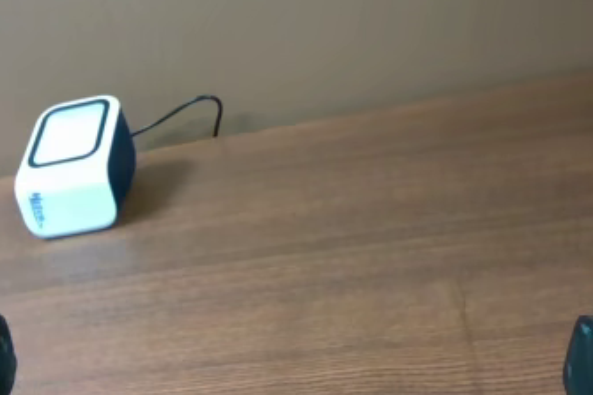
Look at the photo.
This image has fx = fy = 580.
Which vertical line of a 3x3 composition grid lies closer to the white barcode scanner: right or left?
A) right
B) left
B)

From which side should air be blown at the white barcode scanner to move it toward the photo's middle, left or right?
A) left
B) right
A)

